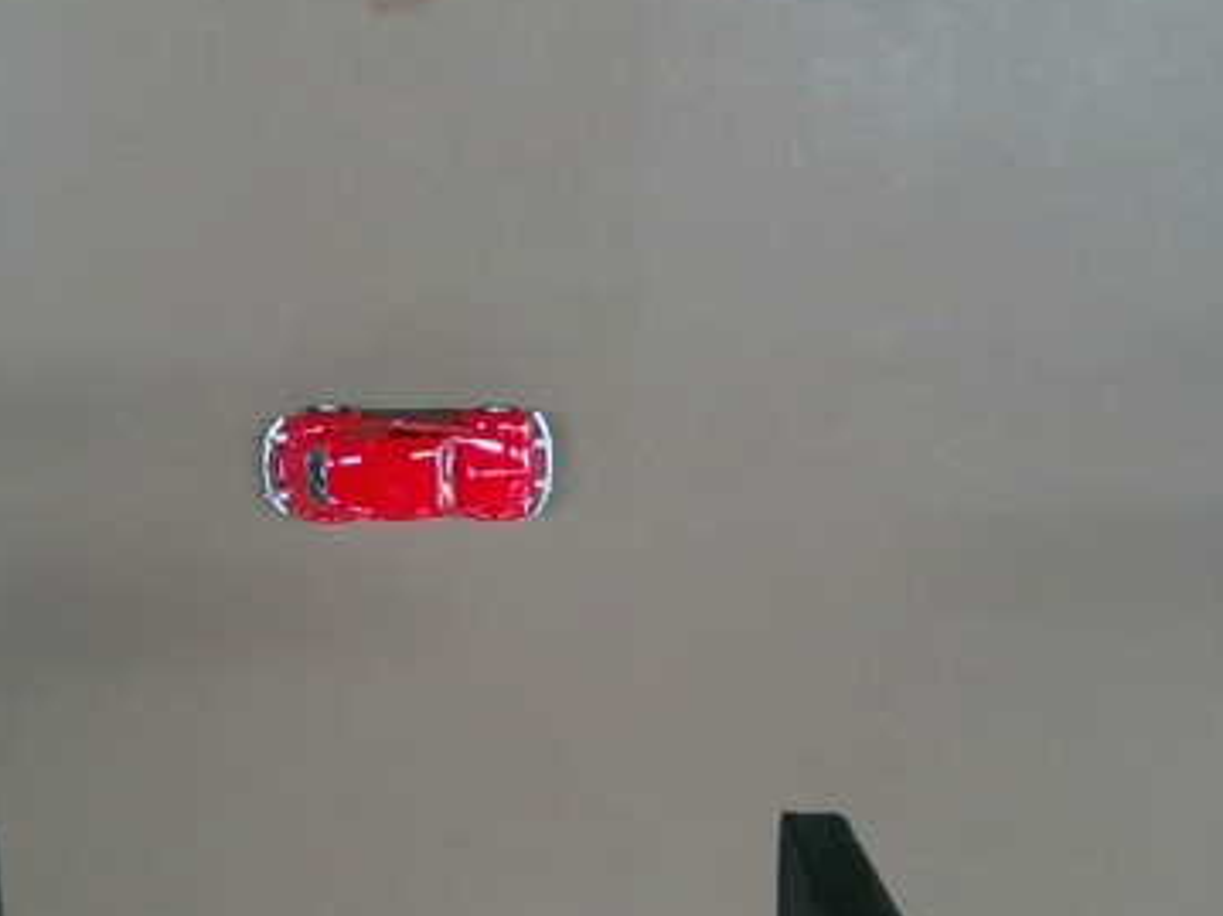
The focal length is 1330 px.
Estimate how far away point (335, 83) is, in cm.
52.6
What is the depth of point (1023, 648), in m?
0.567
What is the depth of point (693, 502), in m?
0.555
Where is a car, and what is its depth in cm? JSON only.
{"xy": [338, 464], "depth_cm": 52.4}
